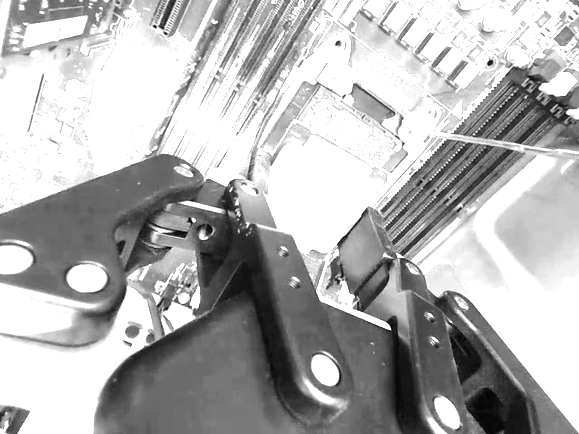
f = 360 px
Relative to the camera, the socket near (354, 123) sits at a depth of 6.9 inches.
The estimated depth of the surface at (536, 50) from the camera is 6.3 inches.
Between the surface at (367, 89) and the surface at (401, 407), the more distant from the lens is the surface at (367, 89).
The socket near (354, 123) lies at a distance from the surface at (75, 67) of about 5.2 inches.
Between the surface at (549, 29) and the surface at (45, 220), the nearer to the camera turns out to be the surface at (45, 220).
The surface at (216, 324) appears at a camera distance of 2.7 inches.
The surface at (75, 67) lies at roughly 6.4 inches from the camera.
